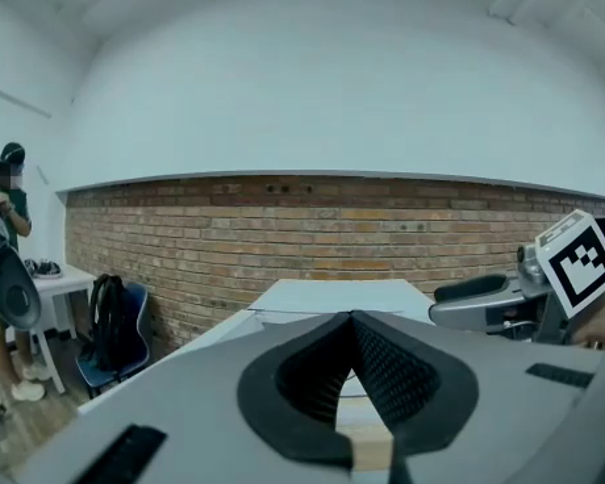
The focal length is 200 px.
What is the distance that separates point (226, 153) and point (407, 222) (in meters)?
0.883

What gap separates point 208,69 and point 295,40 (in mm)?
493

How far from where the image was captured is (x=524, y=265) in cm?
13.1

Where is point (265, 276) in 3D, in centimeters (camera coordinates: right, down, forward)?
(-18.1, 16.8, 97.2)

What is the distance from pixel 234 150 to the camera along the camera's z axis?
0.822m

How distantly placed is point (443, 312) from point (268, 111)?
0.947 meters

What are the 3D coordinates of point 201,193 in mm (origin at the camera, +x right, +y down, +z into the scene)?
(-542, -243, 1019)

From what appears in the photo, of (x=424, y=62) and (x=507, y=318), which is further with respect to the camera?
(x=424, y=62)

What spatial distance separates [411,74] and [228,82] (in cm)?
90.6

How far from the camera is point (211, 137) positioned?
840 millimetres

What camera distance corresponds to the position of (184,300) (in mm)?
1070

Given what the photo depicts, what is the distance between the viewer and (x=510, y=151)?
580 millimetres

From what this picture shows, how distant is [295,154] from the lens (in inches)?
30.51

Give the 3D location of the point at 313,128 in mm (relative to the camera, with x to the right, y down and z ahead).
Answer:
(33, -476, 753)

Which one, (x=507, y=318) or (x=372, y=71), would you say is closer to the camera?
(x=507, y=318)

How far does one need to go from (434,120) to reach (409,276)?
744 millimetres

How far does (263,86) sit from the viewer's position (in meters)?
0.779

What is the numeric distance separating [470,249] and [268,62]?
1.389 m

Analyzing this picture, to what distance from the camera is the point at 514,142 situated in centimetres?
56.8

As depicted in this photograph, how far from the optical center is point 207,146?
846 mm

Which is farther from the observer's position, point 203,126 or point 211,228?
point 211,228
